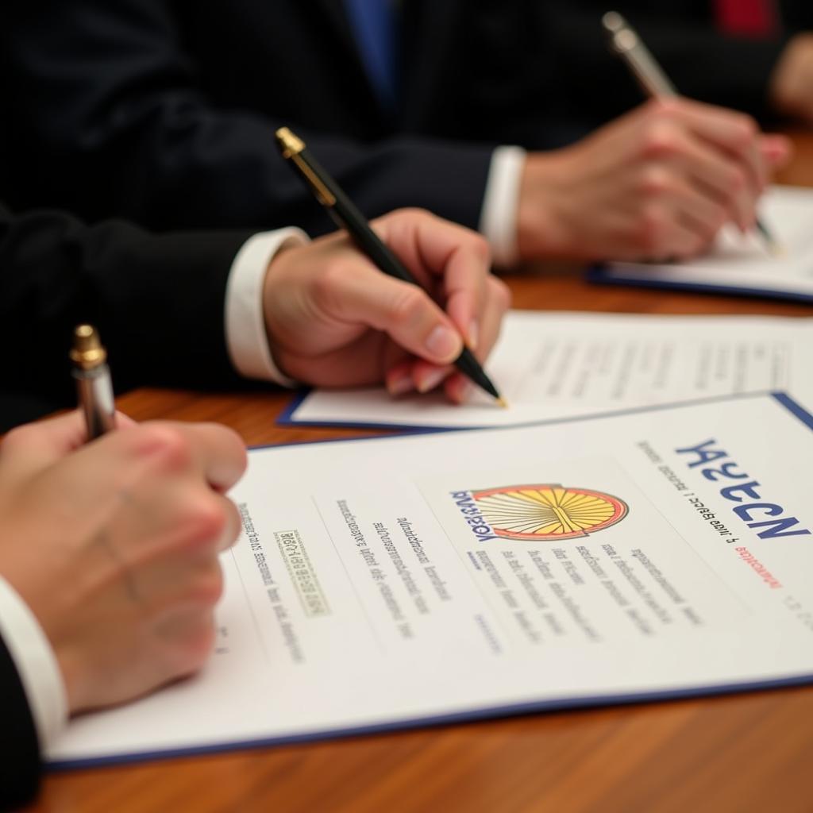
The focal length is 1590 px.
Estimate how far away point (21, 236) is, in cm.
66.3
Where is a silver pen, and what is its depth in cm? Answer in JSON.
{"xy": [653, 79], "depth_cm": 82.2}
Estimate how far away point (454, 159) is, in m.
0.775
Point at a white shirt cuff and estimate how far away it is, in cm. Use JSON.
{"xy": [251, 306], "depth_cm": 64.1}
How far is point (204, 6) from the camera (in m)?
0.873
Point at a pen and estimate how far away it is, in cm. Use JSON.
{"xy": [364, 234], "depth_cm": 62.2}
